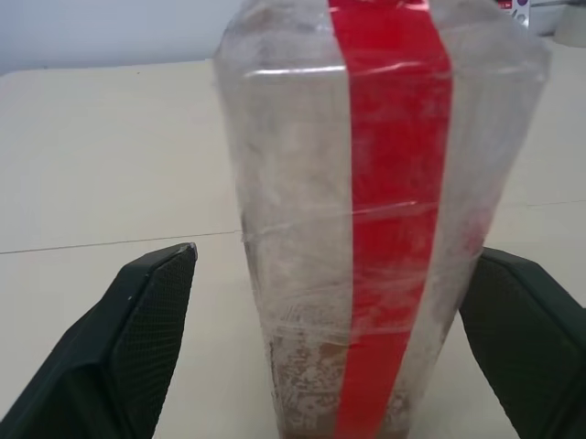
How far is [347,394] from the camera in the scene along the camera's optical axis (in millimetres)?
90

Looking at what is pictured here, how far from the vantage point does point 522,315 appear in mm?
68

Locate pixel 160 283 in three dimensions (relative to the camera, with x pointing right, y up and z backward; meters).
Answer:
(-0.028, -0.013, -0.075)

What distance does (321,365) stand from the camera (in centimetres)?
8.3

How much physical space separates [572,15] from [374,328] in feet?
2.156

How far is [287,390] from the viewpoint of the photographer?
9.4 centimetres

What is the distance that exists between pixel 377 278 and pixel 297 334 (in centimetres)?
2.3

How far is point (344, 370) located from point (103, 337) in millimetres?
52

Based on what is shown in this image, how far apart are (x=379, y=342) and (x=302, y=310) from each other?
19mm

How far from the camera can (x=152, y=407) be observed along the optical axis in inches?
2.68

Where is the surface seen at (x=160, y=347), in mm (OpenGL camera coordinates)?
(-27, -25, -72)

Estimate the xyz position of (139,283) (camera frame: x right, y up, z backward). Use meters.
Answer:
(-0.030, -0.012, -0.070)

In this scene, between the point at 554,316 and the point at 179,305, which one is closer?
the point at 554,316

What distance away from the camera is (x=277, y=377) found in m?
0.095

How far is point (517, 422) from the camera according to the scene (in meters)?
0.070

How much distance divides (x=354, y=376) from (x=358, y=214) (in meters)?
0.041

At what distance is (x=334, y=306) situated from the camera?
71 millimetres

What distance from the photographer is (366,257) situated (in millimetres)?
66

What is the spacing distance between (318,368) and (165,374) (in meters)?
0.033
